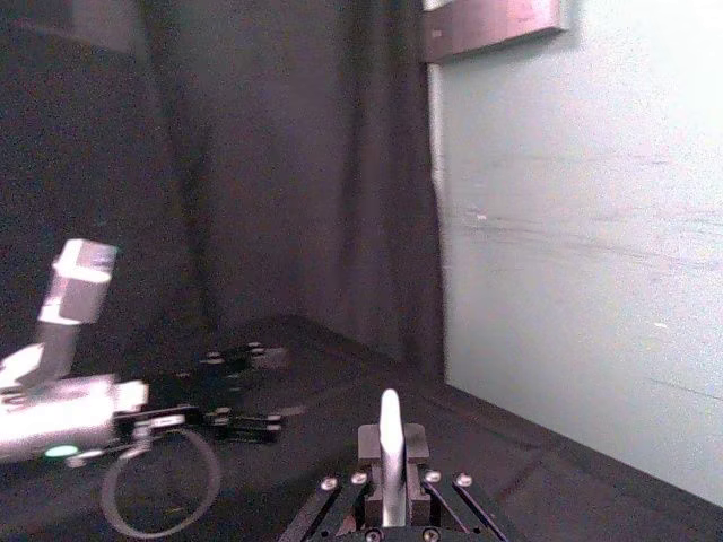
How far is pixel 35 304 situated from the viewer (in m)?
0.696

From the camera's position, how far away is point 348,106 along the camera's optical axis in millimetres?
846

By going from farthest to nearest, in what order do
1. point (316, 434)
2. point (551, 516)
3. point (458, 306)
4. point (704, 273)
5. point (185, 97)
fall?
1. point (458, 306)
2. point (185, 97)
3. point (704, 273)
4. point (316, 434)
5. point (551, 516)

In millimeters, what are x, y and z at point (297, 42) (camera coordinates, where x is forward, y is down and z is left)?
(786, -408, 112)

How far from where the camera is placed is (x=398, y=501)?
0.471ft

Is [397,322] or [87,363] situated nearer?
[87,363]

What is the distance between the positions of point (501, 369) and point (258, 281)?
0.521 metres

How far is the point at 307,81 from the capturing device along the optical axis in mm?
811

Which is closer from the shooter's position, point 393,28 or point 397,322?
point 393,28

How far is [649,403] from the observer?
695mm

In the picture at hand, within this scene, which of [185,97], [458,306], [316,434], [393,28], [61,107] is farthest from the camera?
[458,306]

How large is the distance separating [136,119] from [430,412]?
624mm

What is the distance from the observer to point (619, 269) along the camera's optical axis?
27.06 inches

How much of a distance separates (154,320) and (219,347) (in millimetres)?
128

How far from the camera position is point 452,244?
3.072ft

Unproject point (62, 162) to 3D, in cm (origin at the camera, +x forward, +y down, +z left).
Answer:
(66.4, -16.6, 44.9)

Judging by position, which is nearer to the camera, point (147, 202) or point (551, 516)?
point (551, 516)

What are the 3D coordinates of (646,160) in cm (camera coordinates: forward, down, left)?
(62.7, -15.8, -40.6)

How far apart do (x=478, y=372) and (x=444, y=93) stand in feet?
1.896

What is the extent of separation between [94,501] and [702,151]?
2.696 feet

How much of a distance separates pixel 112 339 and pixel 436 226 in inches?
25.09

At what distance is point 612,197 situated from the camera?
67.2 centimetres

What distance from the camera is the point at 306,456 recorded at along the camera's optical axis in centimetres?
47.8
